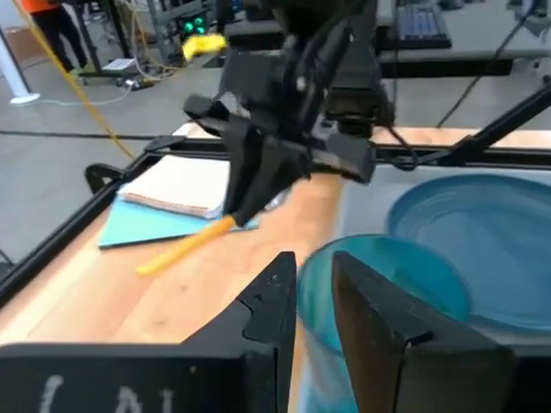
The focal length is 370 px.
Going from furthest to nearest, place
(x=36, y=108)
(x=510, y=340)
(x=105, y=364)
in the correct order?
(x=36, y=108) → (x=510, y=340) → (x=105, y=364)

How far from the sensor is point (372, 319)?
7.0 centimetres

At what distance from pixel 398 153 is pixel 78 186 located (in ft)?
7.710

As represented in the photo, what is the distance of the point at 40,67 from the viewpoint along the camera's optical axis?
16.975ft

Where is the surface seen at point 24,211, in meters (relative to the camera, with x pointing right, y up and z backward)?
(-1.509, -0.031, -2.232)

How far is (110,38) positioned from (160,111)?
1999mm

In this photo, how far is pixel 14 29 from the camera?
486.8 centimetres

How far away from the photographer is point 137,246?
1.634 feet

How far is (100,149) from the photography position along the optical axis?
9.279 feet

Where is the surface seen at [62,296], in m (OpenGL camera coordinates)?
(-0.252, -0.107, -0.438)

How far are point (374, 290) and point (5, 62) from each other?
4.984 m

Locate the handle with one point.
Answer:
[181, 248]

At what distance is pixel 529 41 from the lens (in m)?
0.800

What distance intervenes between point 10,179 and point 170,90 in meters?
1.756

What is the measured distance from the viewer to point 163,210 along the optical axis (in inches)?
21.48

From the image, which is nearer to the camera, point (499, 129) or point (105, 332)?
point (105, 332)

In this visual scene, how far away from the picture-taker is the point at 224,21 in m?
0.965

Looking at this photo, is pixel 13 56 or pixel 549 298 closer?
pixel 549 298
